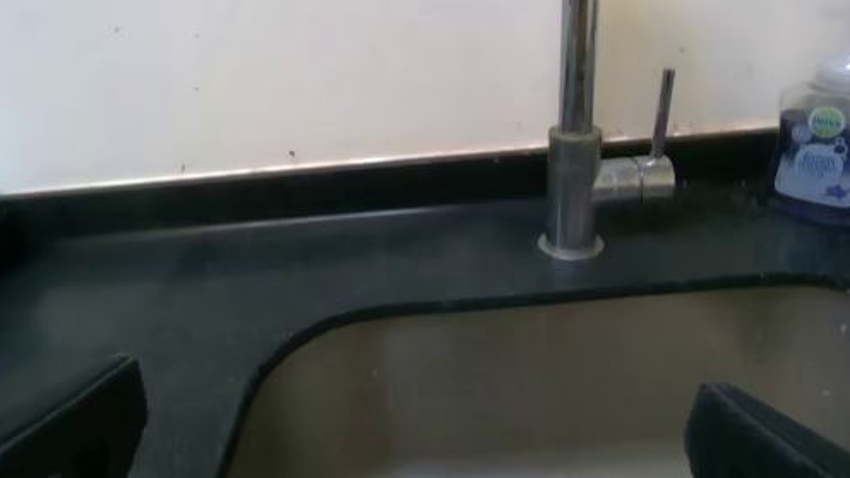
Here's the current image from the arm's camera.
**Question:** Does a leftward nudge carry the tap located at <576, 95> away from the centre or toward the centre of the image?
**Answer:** toward the centre

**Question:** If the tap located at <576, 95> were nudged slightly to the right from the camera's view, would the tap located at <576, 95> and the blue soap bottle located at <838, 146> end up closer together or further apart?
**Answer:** closer together

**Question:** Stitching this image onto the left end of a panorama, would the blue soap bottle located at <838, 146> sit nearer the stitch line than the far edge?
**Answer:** yes

